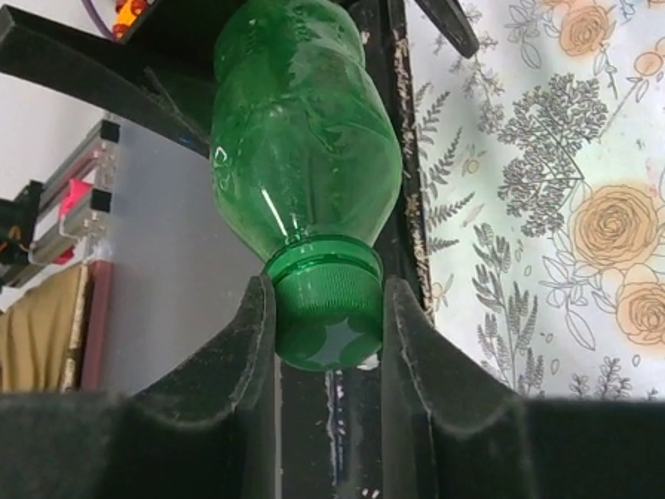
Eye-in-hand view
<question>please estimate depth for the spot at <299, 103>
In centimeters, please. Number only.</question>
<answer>17</answer>
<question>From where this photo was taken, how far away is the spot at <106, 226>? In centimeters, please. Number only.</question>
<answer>78</answer>
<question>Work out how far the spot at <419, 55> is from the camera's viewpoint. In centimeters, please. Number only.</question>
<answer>38</answer>
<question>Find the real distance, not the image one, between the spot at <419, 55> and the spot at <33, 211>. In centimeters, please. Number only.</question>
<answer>84</answer>
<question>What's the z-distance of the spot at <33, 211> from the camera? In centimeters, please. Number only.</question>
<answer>99</answer>
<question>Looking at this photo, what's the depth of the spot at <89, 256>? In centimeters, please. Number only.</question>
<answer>80</answer>
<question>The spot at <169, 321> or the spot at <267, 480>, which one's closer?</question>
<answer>spot at <267, 480></answer>
